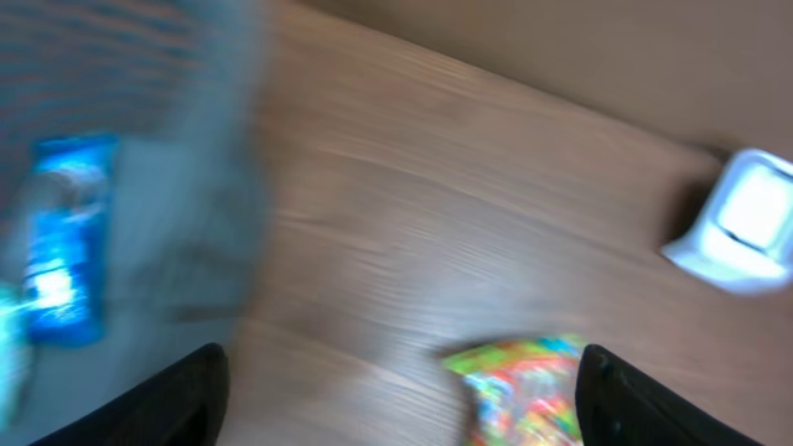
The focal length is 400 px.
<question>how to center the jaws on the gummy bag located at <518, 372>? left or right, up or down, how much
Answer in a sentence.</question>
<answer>Along its own axes, the gripper should go toward the gummy bag located at <518, 372> by 111mm right and 214mm down.</answer>
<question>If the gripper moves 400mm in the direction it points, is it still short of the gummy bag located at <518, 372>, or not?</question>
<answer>No</answer>
